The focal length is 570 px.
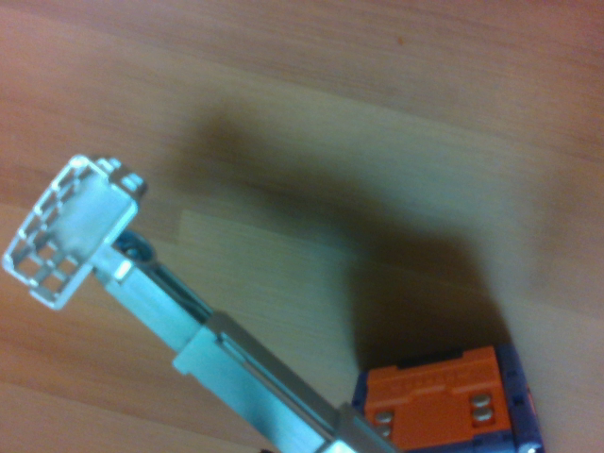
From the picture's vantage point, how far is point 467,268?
0.558 feet

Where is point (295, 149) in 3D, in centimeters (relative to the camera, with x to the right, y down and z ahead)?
(-0.2, -2.0, 15.8)

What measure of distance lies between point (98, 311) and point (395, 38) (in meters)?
0.127

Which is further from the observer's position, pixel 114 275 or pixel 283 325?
pixel 283 325

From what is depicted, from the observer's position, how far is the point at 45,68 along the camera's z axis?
0.154 metres

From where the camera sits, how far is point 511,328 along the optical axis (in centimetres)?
17.8

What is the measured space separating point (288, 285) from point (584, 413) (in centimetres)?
10.7

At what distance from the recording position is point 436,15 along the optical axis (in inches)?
5.45

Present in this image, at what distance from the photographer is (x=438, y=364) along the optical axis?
0.574ft

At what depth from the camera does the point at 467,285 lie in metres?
0.173

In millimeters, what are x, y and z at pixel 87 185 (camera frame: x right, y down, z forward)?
(-44, -7, 119)

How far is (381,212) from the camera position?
0.540 ft

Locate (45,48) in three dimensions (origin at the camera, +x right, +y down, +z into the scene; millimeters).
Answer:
(-67, -45, 151)

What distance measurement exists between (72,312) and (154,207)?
5.2 cm

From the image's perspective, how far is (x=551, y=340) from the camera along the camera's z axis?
179mm

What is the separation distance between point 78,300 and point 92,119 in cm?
6.4

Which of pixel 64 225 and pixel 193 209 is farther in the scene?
pixel 193 209

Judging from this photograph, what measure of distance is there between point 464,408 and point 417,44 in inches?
3.69

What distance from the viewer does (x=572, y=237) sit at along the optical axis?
16.2 cm
